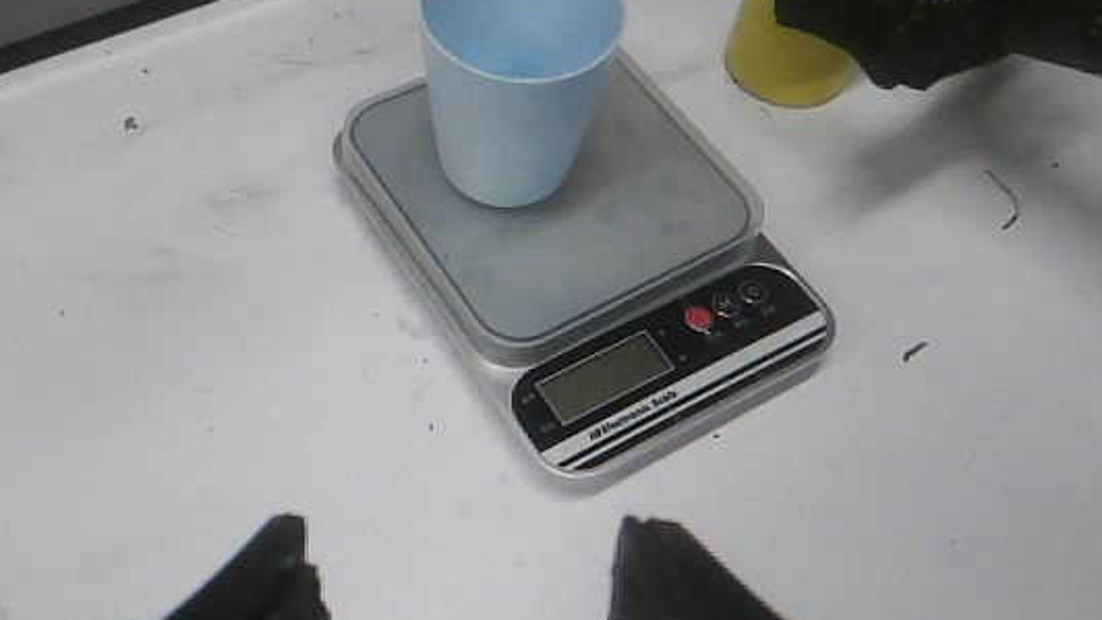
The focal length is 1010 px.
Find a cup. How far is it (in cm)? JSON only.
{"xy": [523, 13], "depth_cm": 40.5}
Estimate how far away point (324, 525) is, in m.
0.386
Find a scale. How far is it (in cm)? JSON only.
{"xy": [624, 314], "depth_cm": 41.5}
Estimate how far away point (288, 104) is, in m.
0.500
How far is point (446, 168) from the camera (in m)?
0.422
